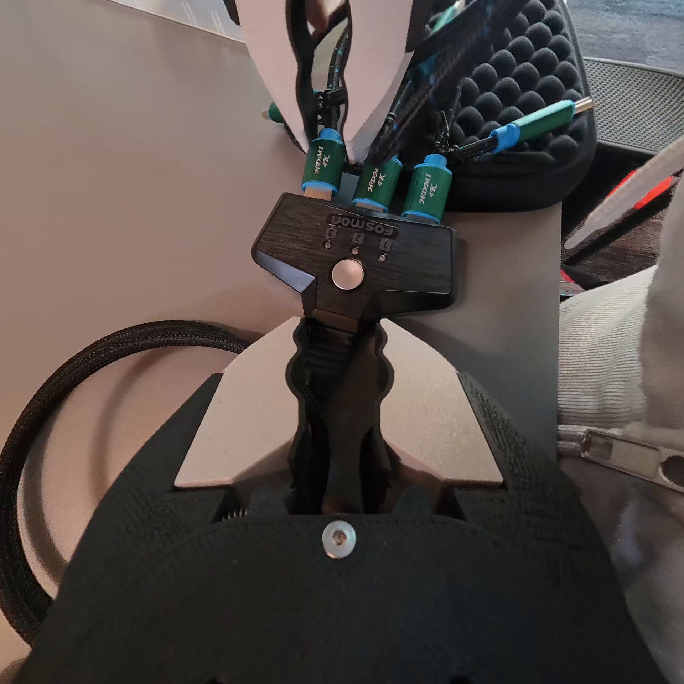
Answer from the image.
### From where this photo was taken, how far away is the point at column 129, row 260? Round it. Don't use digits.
sixteen centimetres

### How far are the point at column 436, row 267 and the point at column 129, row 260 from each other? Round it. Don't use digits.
sixteen centimetres

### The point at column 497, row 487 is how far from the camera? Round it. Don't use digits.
six centimetres

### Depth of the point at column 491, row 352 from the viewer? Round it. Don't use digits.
fourteen centimetres

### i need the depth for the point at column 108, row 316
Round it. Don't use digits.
fifteen centimetres

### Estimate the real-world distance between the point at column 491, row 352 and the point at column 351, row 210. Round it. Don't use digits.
ten centimetres

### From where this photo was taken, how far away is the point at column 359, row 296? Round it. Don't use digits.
thirteen centimetres

